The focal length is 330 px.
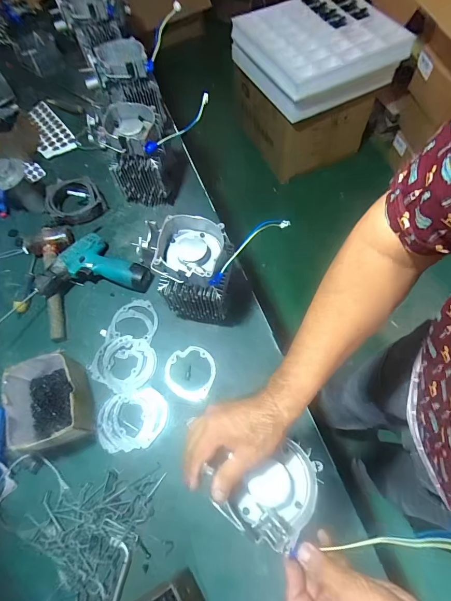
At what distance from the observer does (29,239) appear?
2.435 feet

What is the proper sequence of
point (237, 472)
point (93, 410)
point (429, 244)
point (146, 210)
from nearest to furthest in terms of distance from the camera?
point (429, 244), point (237, 472), point (93, 410), point (146, 210)

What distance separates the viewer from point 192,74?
1532 millimetres

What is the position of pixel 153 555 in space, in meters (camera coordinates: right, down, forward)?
(-0.115, 0.408, 0.534)

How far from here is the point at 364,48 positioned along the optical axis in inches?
47.85

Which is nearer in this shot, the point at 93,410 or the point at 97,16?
the point at 93,410

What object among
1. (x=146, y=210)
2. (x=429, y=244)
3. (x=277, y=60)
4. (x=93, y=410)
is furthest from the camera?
(x=277, y=60)

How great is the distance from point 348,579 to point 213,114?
1.954 meters

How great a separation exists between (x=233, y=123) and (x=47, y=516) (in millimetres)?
1872

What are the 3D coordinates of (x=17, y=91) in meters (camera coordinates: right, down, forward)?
(-0.638, -0.643, 1.025)

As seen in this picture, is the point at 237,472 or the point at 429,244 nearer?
the point at 429,244

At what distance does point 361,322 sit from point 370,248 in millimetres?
75

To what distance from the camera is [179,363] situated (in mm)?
666

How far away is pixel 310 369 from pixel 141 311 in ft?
1.482

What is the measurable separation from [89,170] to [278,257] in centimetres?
103.5

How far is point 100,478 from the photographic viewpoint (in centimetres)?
58.7

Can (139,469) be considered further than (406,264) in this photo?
Yes

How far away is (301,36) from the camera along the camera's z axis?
1.233 metres

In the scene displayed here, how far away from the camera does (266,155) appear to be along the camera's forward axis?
193.0cm

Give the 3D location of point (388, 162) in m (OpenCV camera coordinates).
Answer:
(0.979, -0.826, 2.001)

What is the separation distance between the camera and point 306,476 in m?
0.421

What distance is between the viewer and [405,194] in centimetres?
28.3

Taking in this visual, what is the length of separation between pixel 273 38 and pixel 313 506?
148.0 centimetres
